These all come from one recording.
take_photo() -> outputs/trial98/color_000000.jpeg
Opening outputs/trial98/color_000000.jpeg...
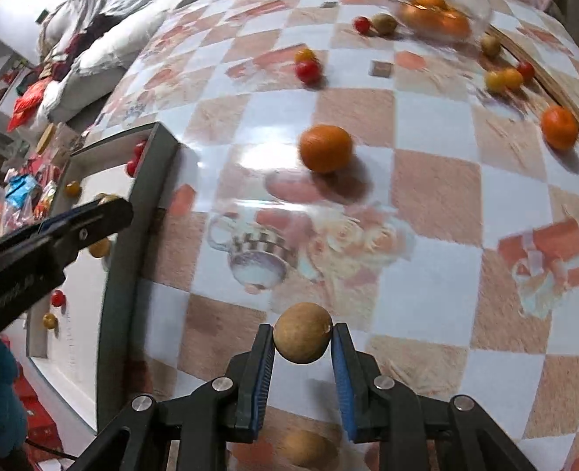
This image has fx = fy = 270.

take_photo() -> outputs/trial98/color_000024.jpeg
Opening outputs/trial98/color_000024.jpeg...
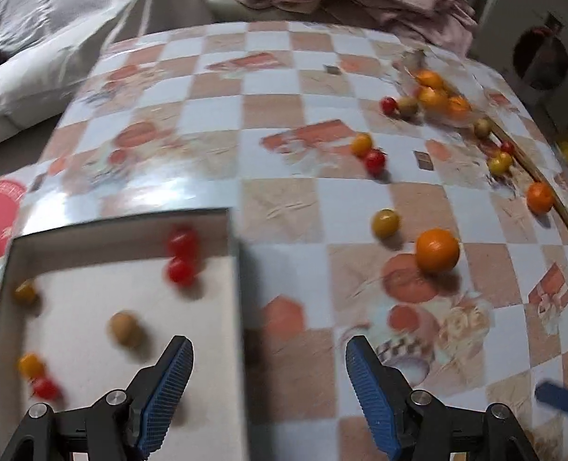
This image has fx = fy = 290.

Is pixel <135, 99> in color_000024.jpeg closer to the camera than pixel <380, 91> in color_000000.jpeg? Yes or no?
no
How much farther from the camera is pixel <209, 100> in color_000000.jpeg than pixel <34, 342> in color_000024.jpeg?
0.094 m
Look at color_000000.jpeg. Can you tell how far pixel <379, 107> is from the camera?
0.192 m
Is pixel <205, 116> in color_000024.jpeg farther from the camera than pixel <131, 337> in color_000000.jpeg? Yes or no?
yes
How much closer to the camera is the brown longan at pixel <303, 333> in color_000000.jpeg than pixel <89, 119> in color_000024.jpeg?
0.187 m
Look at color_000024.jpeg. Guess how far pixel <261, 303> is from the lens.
0.194 m
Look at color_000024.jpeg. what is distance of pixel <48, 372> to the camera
0.148 m
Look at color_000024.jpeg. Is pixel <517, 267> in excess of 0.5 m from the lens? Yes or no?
no
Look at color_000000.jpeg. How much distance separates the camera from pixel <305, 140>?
0.164 m
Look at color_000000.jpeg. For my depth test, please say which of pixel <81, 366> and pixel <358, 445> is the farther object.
pixel <81, 366>
